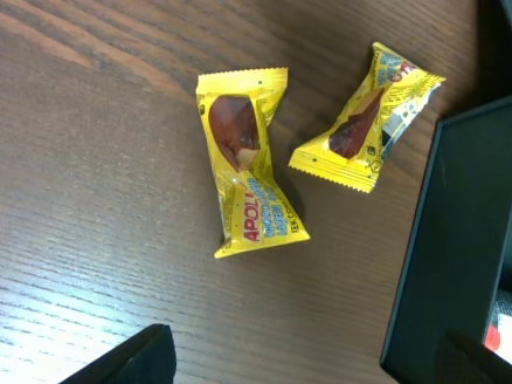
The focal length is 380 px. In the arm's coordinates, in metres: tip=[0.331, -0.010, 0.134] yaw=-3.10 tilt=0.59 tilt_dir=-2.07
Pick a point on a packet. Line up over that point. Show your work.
Packet: at (241, 94)
Spot straight below the gripper: (223, 275)
Error right in the image: about 0.004 m
Error up in the image: about 0.105 m
Image right, in the arm's axes = (cos(yaw), sin(yaw)) = (cos(-3.10), sin(-3.10)) = (-0.999, -0.042)
Image up, in the arm's axes = (-sin(yaw), cos(yaw)) = (0.042, -0.999)
Move = error right * image right + error up * image up = 0.004 * (-0.999, -0.042) + 0.105 * (0.042, -0.999) = (0.000, -0.105) m
Target = tip + move = (0.331, -0.010) + (0.000, -0.105) = (0.331, -0.115) m
Distance to move = sqrt(0.000^2 + (-0.105)^2) = 0.105 m
Lined up before the move (within 0.02 m)? 0.105 >= 0.02, so no
